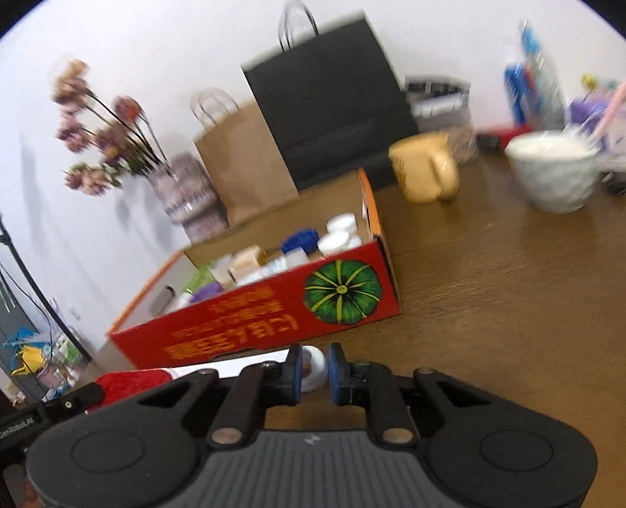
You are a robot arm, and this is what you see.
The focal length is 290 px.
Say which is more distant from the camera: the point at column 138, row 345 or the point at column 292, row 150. The point at column 292, row 150.
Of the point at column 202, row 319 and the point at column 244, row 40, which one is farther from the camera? The point at column 244, row 40.
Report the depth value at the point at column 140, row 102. 574mm.
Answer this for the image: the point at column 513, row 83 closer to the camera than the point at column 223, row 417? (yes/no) No.
